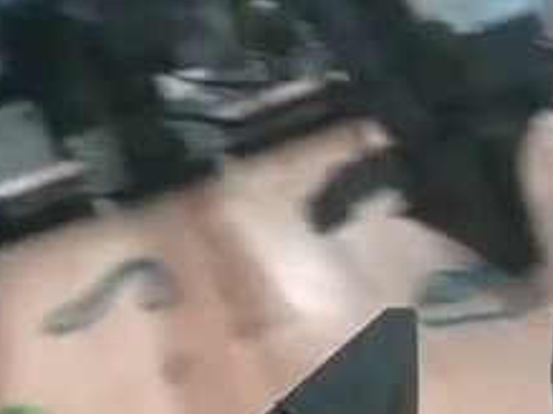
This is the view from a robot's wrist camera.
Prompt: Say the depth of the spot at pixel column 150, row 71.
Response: Around 0.700 meters

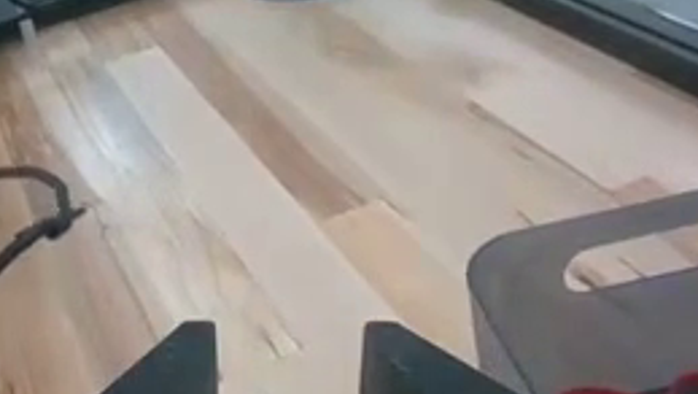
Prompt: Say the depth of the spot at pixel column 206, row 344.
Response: Around 0.095 meters

